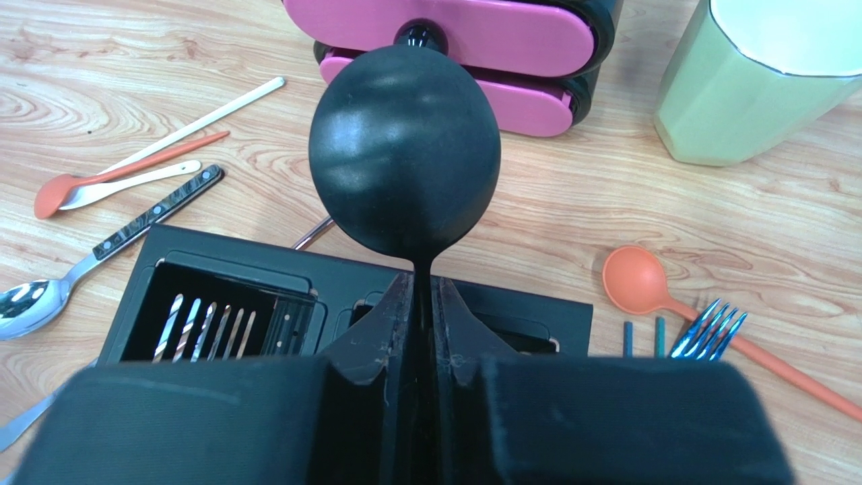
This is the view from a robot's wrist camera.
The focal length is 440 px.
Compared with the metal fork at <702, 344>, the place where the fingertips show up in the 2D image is higher.
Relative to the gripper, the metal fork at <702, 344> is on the right.
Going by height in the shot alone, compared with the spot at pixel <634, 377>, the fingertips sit higher.
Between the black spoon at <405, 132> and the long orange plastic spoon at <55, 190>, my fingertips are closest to the black spoon.
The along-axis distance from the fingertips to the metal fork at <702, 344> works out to 34mm.
